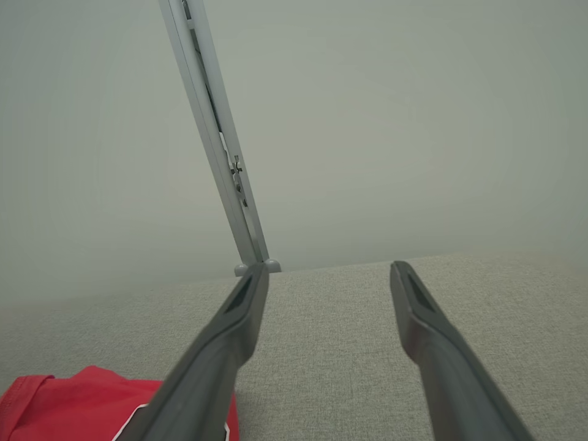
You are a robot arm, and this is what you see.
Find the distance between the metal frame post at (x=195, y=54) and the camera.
around 573 millimetres

